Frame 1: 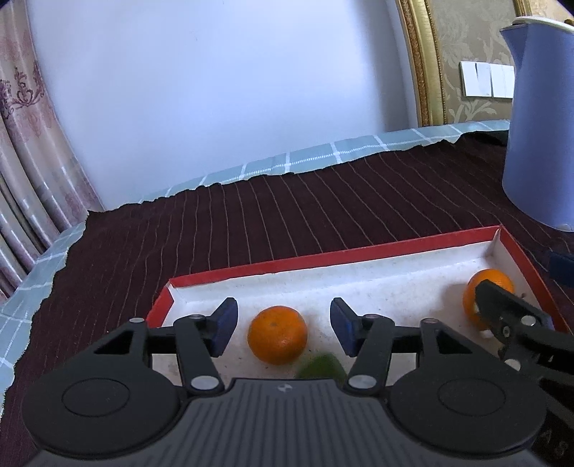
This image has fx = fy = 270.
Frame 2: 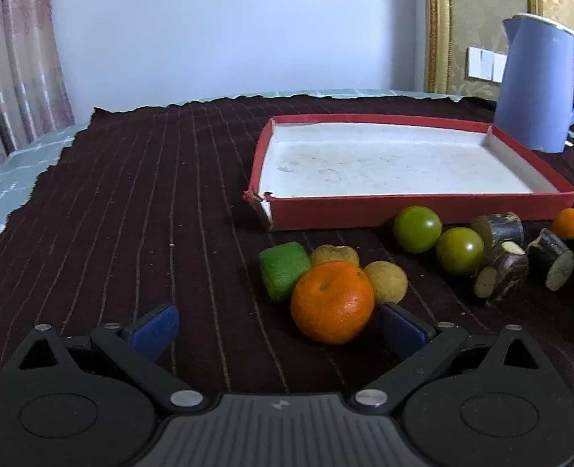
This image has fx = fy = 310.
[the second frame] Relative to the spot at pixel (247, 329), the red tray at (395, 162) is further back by 0.164 m.
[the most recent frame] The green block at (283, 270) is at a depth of 0.173 m.
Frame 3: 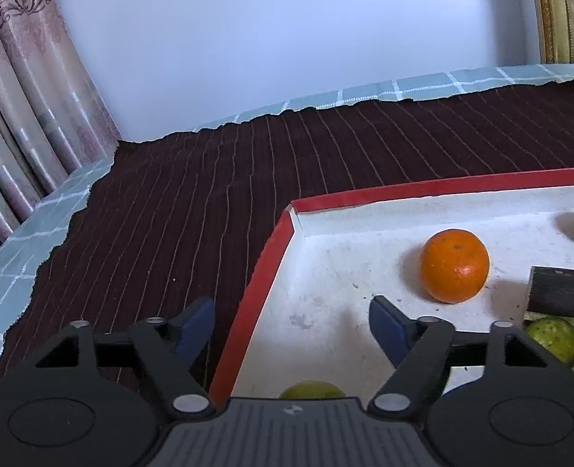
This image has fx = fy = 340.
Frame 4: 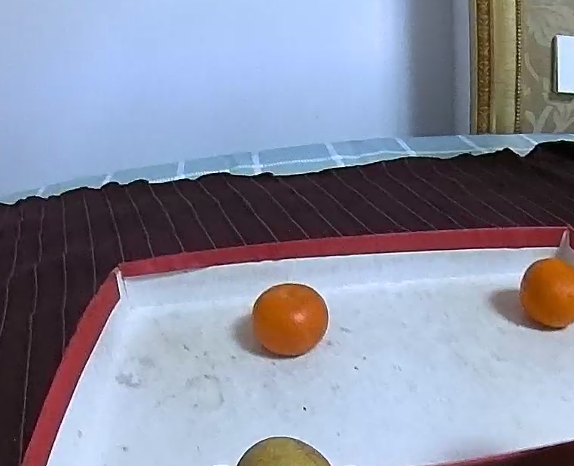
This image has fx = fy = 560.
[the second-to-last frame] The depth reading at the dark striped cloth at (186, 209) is 0.366 m.
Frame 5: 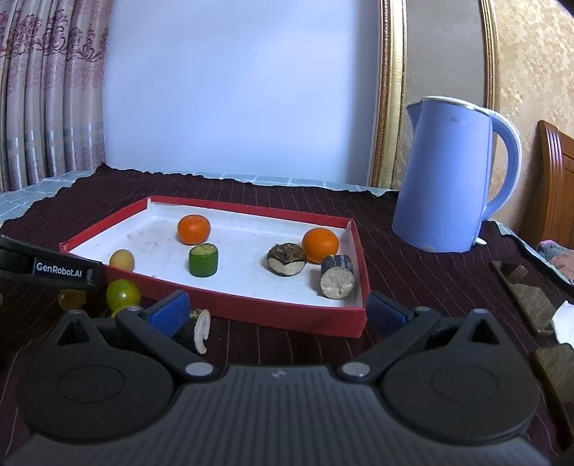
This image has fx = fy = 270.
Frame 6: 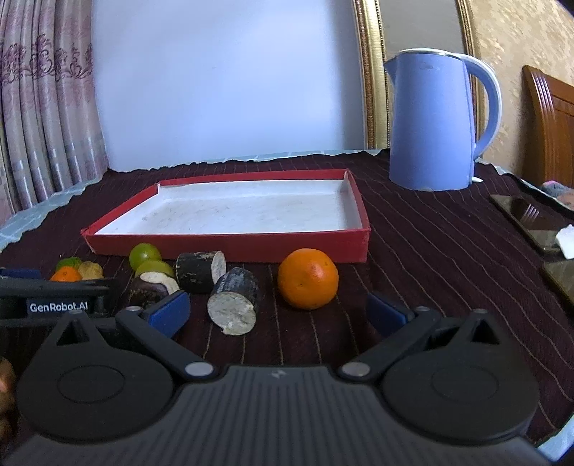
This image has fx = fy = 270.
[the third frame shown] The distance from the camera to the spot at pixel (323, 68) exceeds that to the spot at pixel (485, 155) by 0.462 m.
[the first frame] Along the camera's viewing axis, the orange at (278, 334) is 0.173 m out.
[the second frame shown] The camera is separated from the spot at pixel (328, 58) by 0.828 m.
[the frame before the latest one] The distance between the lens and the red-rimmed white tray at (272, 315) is 0.200 m.
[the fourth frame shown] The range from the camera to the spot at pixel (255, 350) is 0.317 m.
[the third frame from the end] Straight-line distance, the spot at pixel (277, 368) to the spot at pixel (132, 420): 0.084 m.
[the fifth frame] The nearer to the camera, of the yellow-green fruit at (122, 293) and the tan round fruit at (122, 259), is the yellow-green fruit.
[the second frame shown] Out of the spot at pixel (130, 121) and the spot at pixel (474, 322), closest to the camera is the spot at pixel (474, 322).
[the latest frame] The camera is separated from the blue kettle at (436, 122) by 0.325 m.
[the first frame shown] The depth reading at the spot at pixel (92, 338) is 0.249 m.
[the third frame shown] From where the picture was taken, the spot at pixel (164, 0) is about 0.689 m away.
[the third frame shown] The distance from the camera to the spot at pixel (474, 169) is 0.266 m.
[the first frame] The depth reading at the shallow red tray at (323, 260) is 0.216 m.
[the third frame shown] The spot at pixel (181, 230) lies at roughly 0.333 m from the camera.
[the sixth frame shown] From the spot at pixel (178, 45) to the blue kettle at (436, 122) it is 0.998 m.
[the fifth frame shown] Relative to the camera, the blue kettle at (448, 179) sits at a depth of 0.318 m.
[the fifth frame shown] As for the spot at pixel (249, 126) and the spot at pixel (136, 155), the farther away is the spot at pixel (136, 155).
